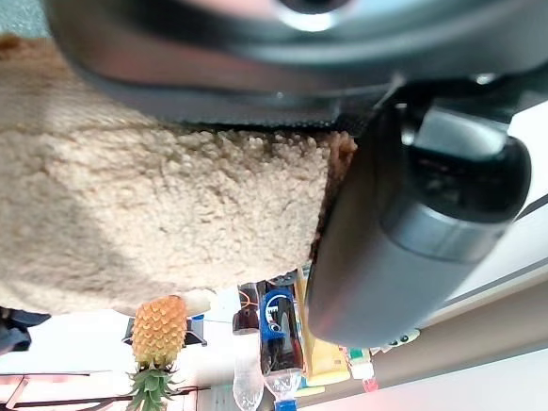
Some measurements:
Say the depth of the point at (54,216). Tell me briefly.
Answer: The camera sees the point at (54,216) at a depth of 75 mm.
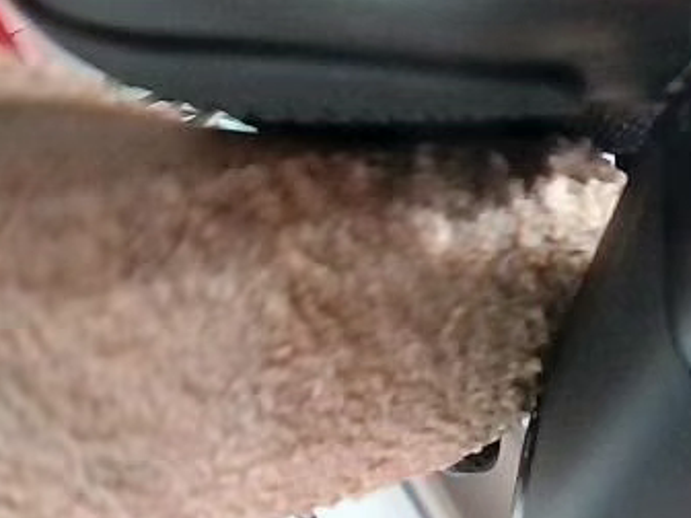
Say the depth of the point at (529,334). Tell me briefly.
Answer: The camera sees the point at (529,334) at a depth of 82 mm.
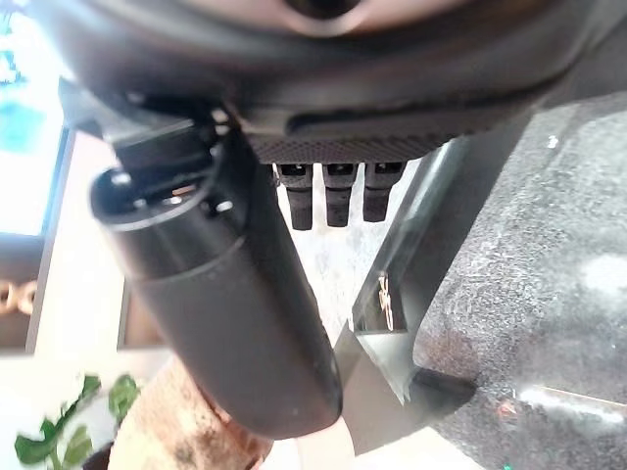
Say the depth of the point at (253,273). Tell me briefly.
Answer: The camera sees the point at (253,273) at a depth of 69 mm.
